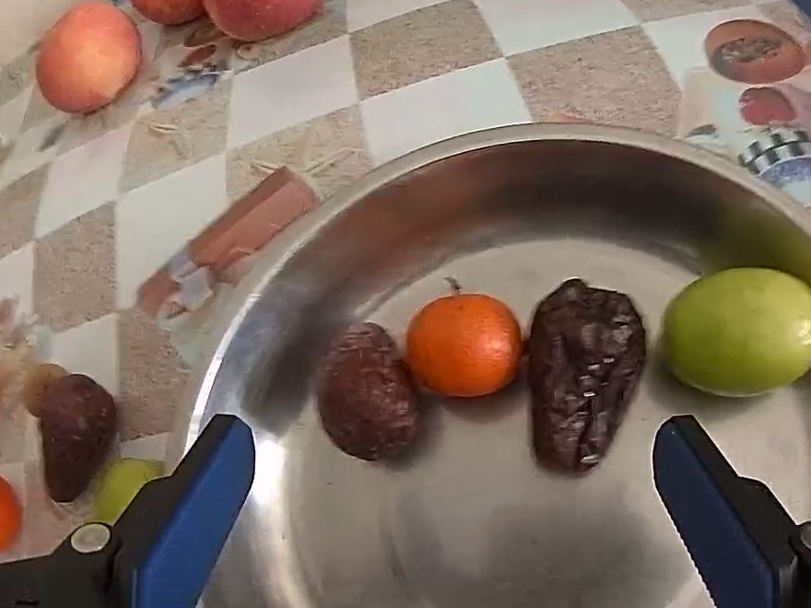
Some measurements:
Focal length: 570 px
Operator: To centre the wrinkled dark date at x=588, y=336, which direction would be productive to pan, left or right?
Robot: right
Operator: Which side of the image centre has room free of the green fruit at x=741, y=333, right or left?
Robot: left
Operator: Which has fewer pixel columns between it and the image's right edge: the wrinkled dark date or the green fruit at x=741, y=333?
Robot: the green fruit
